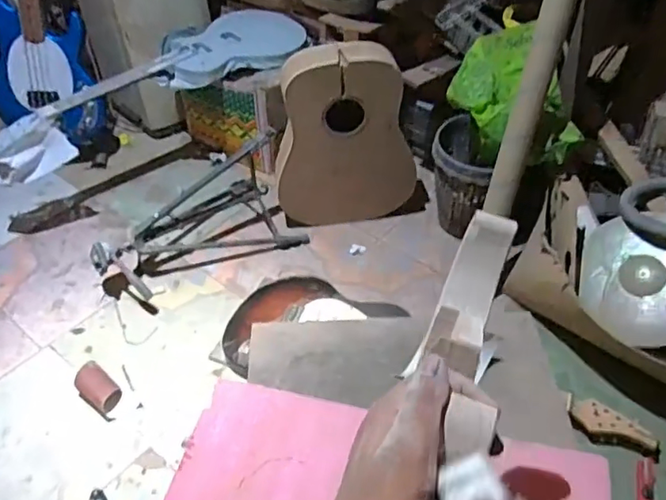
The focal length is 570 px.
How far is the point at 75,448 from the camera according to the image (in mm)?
1175

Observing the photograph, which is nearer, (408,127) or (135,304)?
(135,304)

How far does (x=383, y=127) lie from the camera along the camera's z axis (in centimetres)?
142.9

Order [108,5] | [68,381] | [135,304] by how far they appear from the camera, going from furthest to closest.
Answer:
[108,5], [135,304], [68,381]

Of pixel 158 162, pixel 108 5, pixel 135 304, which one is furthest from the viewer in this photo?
pixel 158 162

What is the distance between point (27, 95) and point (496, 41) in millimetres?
1351

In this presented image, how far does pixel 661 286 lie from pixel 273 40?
1206 mm

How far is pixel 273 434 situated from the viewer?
2.525ft

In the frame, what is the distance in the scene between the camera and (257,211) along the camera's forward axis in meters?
1.623

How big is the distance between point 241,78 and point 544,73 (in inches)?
33.25

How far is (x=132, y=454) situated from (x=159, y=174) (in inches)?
35.20

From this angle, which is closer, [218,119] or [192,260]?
[192,260]

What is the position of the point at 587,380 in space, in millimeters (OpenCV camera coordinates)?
(567, 292, 1269)

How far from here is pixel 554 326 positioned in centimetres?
132.1

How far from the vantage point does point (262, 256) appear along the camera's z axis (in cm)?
156.0

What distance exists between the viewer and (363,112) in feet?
4.616

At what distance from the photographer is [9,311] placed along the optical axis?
143.1cm

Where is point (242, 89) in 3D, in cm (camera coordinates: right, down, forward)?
(-26.1, -46.1, 164.8)

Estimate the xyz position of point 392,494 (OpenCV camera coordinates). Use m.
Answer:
(0.031, 0.129, 0.303)

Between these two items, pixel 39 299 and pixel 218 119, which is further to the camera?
pixel 218 119

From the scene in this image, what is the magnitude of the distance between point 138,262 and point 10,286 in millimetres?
342

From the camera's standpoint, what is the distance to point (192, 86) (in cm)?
161.2

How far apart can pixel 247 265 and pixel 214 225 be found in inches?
6.35
